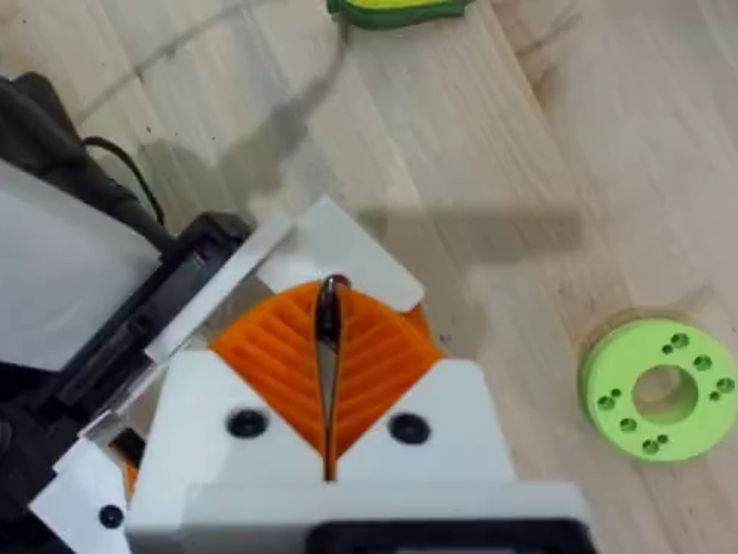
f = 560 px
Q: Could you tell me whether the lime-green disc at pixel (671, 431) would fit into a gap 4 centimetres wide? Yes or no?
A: No.
